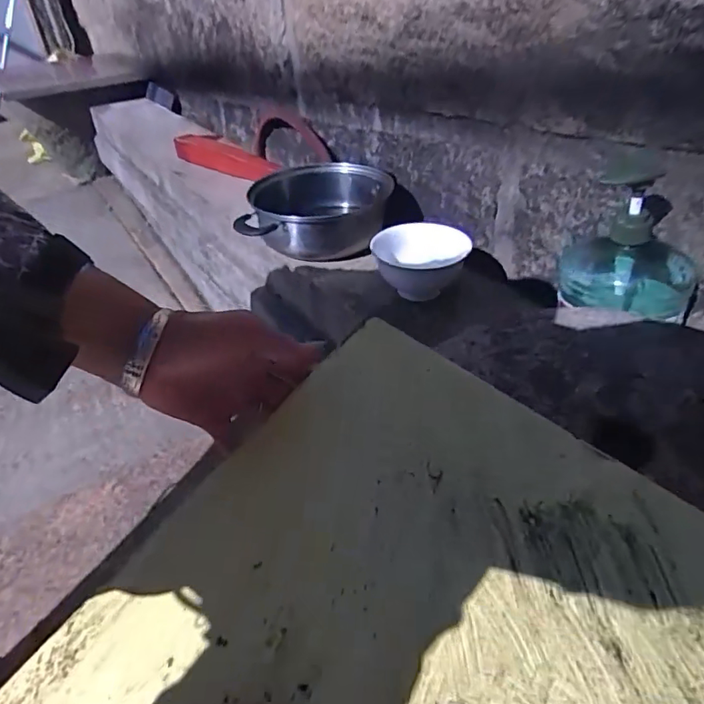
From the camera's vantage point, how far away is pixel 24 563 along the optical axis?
726 millimetres

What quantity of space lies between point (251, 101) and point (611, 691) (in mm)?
1326

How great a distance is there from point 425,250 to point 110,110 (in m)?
1.555

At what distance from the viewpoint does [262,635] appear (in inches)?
12.08

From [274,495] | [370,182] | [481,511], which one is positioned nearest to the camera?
[481,511]

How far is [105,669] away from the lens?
1.076ft

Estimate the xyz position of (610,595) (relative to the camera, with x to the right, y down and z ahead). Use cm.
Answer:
(13.3, 12.5, 26.5)

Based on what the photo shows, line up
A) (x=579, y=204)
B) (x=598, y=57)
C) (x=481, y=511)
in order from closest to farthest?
1. (x=481, y=511)
2. (x=598, y=57)
3. (x=579, y=204)

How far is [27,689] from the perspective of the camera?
0.337 m

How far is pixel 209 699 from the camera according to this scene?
0.982ft

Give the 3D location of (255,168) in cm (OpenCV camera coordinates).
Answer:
(-20.0, -38.1, 104.5)

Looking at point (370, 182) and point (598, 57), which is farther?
point (370, 182)

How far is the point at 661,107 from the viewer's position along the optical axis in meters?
0.483

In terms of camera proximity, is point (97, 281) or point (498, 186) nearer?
point (97, 281)

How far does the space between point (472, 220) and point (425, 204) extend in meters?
0.100

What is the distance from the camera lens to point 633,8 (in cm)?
47.5

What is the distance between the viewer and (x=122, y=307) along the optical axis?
32.2cm

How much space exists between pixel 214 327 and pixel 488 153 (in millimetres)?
524

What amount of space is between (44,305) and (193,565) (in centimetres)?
19.3

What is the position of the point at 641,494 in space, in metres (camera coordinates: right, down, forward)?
(0.160, 0.079, 0.285)

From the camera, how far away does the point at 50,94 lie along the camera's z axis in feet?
5.580

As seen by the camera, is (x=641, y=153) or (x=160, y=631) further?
(x=641, y=153)

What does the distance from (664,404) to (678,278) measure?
151 mm
